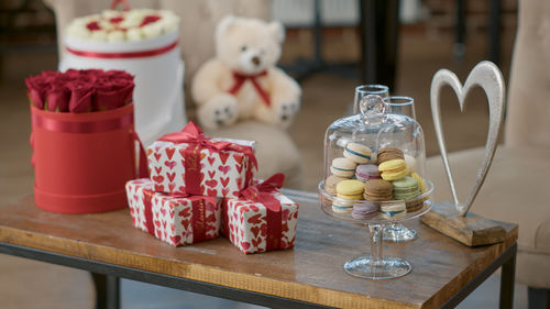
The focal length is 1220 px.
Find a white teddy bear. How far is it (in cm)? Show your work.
Pixel: (245, 76)
Edges: (239, 119), (254, 19)
Size in the image = √((254 − 239)² + (119 − 19)²) = 101 px
Physical size ≈ 25.8 cm
Distance from the camera = focal length × physical size / size in the image = 1220 × 25.8 / 101 = 311.6 cm
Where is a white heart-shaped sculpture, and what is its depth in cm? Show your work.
Pixel: (495, 110)
Edges: (464, 214), (477, 64)
Size in the image = √((477 − 464)² + (214 − 64)²) = 151 px
Physical size ≈ 24.5 cm
Distance from the camera = focal length × physical size / size in the image = 1220 × 24.5 / 151 = 197.9 cm
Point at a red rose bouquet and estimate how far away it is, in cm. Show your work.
Pixel: (83, 140)
Edges: (80, 70), (86, 212)
Size in the image = √((86 − 80)² + (212 − 70)²) = 142 px
Physical size ≈ 25.5 cm
Distance from the camera = focal length × physical size / size in the image = 1220 × 25.5 / 142 = 219.1 cm
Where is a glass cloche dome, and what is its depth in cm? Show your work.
Pixel: (374, 165)
Edges: (374, 222), (375, 95)
Size in the image = √((375 − 374)² + (222 − 95)²) = 127 px
Physical size ≈ 19.6 cm
Distance from the camera = focal length × physical size / size in the image = 1220 × 19.6 / 127 = 188.3 cm
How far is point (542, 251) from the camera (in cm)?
231.9
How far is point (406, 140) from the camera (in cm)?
190.4
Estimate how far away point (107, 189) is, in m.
2.206
